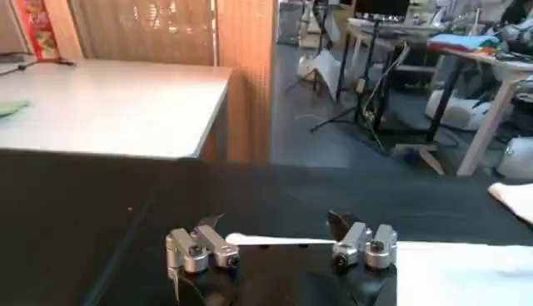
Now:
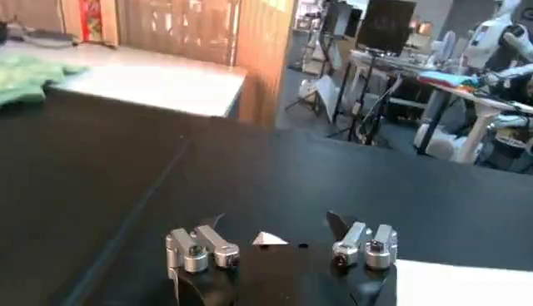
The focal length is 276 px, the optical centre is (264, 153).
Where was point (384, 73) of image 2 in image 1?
[388, 43]
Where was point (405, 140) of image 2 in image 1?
[415, 110]
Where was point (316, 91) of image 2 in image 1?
[315, 69]
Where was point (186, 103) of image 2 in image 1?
[148, 141]
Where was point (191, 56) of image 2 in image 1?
[168, 59]
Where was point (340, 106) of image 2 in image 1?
[343, 82]
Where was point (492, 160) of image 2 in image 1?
[512, 120]
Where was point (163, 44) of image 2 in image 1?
[134, 49]
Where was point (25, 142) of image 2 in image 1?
out of view
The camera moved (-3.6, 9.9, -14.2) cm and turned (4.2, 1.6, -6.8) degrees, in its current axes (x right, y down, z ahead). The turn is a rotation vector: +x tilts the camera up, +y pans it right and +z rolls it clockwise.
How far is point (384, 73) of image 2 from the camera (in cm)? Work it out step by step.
Match in image 1: (388, 43)
Lens distortion: small
Corrected for the turn = (388, 43) rotated by (-4.2, -1.6, 6.8) degrees = (387, 81)
Parallax in y = 81 - 73 = 8 px, too small to triangulate
Estimated depth: about 222.4 cm
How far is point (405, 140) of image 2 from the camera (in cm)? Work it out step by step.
Match in image 1: (415, 110)
Lens distortion: small
Corrected for the turn = (415, 110) rotated by (-4.2, -1.6, 6.8) degrees = (407, 148)
Parallax in y = 148 - 140 = 8 px, too small to triangulate
Estimated depth: about 318.1 cm
